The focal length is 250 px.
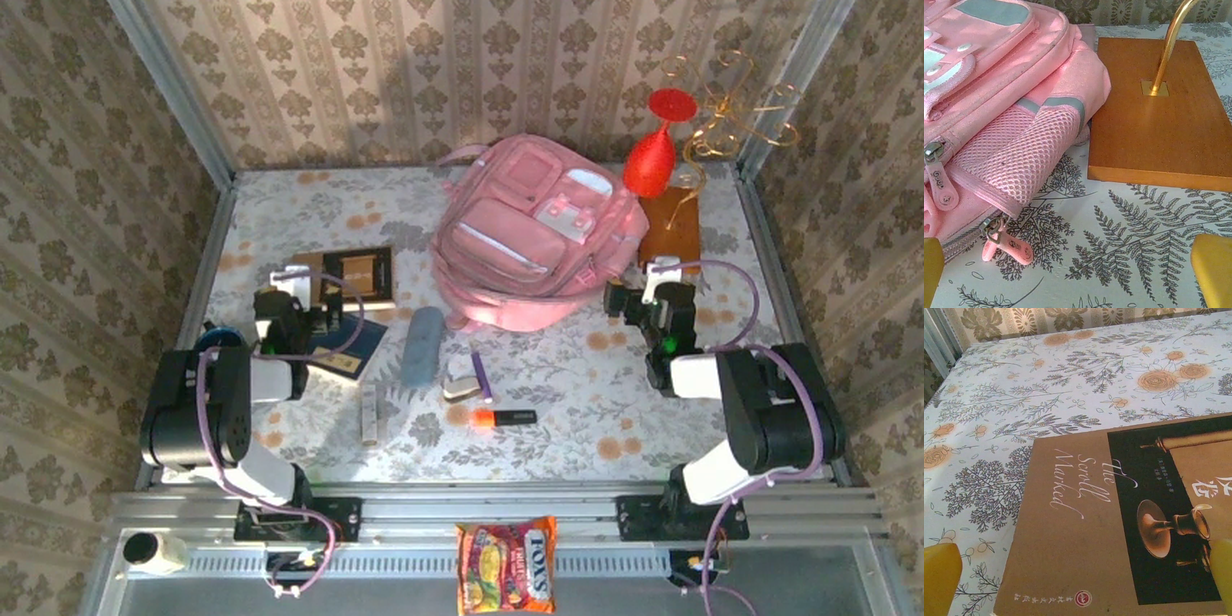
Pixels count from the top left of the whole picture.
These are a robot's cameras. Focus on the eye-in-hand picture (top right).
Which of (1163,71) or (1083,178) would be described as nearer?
(1083,178)

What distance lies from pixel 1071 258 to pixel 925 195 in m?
0.098

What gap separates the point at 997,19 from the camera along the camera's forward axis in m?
0.245

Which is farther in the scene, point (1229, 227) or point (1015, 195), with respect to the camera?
point (1229, 227)

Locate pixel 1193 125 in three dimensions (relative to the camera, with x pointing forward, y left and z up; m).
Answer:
(0.221, -0.100, 0.025)

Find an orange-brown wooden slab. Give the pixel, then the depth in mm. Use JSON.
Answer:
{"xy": [1165, 123], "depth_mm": 223}

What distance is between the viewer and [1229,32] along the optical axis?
376 millimetres

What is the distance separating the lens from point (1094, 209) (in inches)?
7.32

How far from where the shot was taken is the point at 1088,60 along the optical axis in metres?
0.224

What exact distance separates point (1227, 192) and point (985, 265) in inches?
7.25

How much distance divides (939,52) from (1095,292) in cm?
22.5

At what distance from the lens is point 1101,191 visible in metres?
0.196

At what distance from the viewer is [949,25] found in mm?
240

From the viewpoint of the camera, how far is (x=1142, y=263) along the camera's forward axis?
162mm

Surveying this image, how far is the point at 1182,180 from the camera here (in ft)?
0.633

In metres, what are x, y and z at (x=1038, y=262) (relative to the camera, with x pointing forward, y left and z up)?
(0.160, 0.026, -0.070)

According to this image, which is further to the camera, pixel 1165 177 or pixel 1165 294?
pixel 1165 177

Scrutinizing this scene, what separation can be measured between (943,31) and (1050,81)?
121 mm
